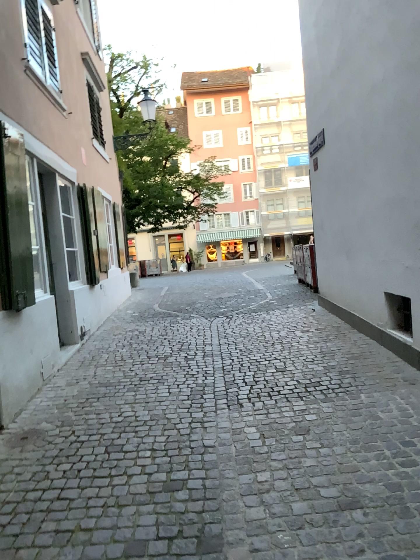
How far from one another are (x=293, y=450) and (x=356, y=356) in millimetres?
1953

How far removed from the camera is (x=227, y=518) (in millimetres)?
2201

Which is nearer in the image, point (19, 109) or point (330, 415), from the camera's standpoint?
point (330, 415)

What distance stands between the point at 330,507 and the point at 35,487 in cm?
159

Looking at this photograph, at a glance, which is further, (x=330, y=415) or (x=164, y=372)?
(x=164, y=372)

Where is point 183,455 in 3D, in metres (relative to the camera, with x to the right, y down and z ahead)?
(-0.15, 1.11, 2.86)

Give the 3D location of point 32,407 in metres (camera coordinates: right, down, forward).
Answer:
(-1.44, 1.09, 3.83)

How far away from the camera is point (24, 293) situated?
3.93 m

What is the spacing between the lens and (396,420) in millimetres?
3029

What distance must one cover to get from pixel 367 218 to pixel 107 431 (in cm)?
319

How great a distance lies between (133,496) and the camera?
2.46m

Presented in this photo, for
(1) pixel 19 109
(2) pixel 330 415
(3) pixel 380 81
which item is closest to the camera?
(2) pixel 330 415

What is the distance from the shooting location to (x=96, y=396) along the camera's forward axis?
4008mm

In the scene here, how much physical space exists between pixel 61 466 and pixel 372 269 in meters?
3.42

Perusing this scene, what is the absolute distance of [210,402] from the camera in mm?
3688

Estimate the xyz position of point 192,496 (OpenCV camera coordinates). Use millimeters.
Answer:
(-85, 1149, 2416)

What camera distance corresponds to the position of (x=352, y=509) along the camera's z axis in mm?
2156

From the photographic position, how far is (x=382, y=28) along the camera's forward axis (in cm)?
403

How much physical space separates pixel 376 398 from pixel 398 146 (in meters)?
2.16

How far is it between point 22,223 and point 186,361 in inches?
85.2

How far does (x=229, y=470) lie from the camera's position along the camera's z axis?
263 cm

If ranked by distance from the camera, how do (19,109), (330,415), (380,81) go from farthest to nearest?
(19,109)
(380,81)
(330,415)
